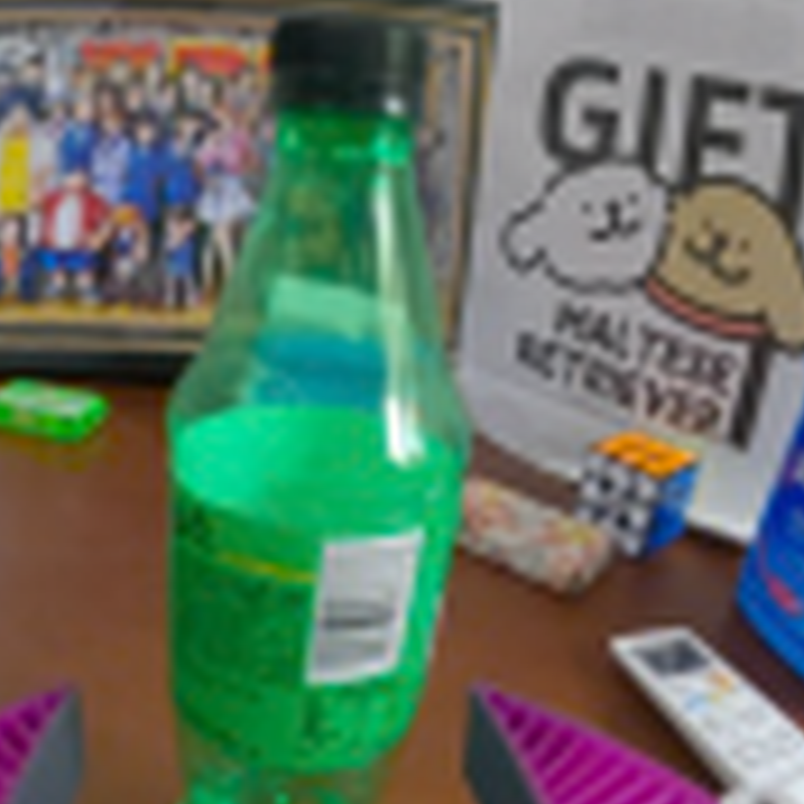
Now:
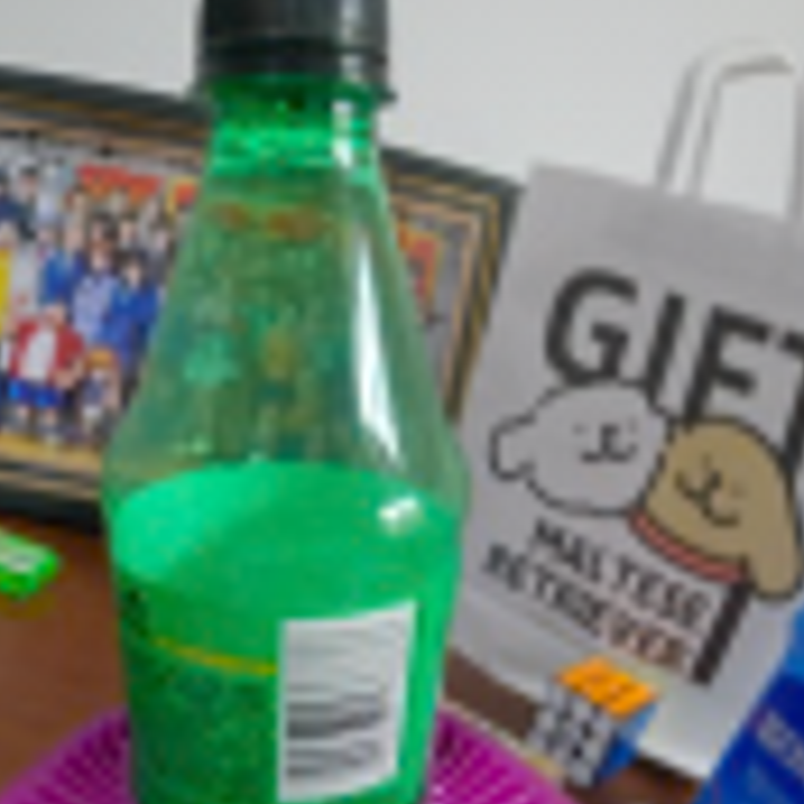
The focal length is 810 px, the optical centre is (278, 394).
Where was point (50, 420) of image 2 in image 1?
[86, 282]
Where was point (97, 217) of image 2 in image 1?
[104, 87]
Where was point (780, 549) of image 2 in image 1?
[794, 300]
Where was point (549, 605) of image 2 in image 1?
[582, 387]
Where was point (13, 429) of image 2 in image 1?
[52, 296]
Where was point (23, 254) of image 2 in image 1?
[39, 132]
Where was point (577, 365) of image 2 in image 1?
[574, 150]
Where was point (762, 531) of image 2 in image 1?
[773, 284]
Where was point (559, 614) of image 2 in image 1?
[592, 395]
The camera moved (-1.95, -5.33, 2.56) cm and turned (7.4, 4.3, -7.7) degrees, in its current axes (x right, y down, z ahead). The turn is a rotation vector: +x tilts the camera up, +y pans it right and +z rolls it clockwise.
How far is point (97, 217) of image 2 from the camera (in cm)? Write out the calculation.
Match in image 1: (104, 87)
Lens distortion: too large to triangulate
Estimated depth ≈ 62.9 cm
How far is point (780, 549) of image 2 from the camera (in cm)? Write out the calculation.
Match in image 1: (794, 300)
Lens distortion: too large to triangulate
Estimated depth ≈ 40.0 cm
